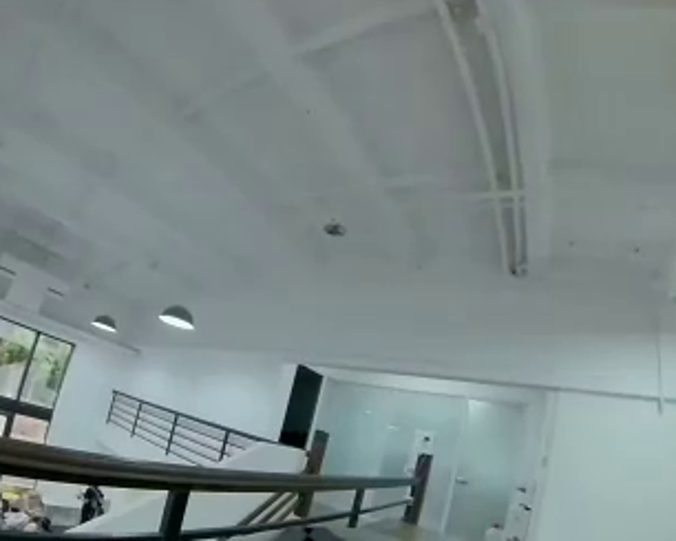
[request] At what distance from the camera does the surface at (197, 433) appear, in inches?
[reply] The surface at (197, 433) sits about 192.6 in away.
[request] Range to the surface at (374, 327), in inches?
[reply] About 166.5 in.
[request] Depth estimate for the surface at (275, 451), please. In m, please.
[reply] I'd say 3.213 m.
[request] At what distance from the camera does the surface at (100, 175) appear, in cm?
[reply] I'd estimate 375.0 cm.
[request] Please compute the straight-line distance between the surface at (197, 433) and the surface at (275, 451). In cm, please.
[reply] Approximately 253.0 cm.
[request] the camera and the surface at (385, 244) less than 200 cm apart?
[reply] No
